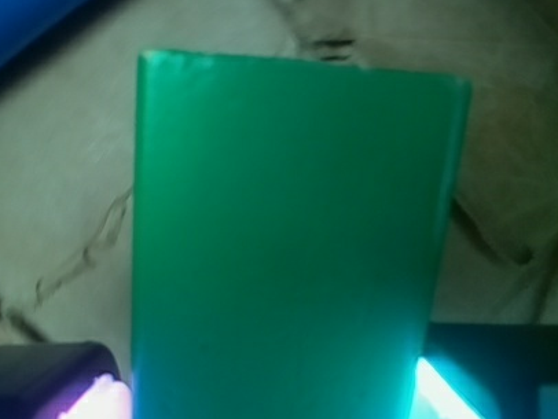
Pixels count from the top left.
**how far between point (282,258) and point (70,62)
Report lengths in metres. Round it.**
0.08 m

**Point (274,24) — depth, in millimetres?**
Its depth is about 114 mm.

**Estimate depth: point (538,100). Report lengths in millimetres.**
Point (538,100) sits about 123 mm away.

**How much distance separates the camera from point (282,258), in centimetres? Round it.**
6 cm from the camera.

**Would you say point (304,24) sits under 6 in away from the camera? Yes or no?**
Yes.

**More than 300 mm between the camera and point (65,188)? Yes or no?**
No.

